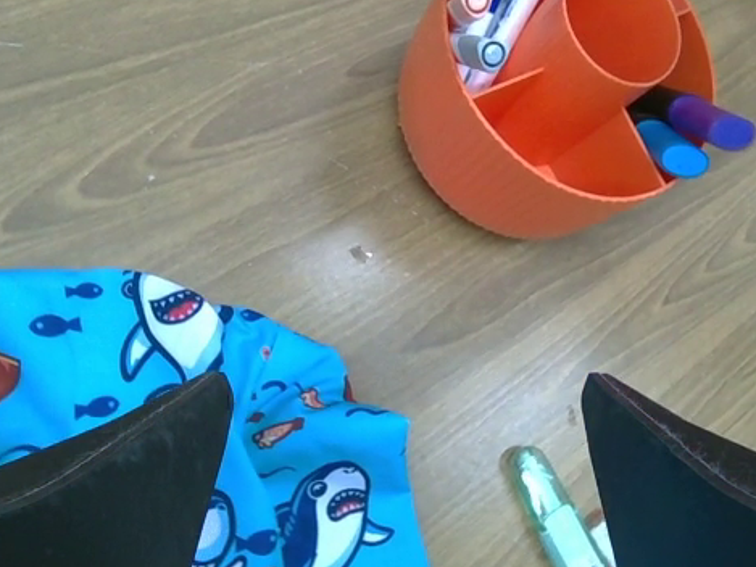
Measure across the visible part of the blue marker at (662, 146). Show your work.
Physical size ≈ 3.6 cm
Edge pixels: (637, 128), (700, 173)
Size in pixels = √((700 − 637)² + (173 − 128)²) = 77 px
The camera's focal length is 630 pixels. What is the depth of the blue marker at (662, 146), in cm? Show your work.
Distance from the camera = focal length × physical size / size in pixels = 630 × 3.6 / 77 = 29.5 cm
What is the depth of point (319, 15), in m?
0.35
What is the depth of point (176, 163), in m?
0.31
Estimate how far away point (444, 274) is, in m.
0.35
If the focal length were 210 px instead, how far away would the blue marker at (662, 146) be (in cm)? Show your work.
Distance from the camera = focal length × physical size / size in pixels = 210 × 3.6 / 77 = 9.8 cm
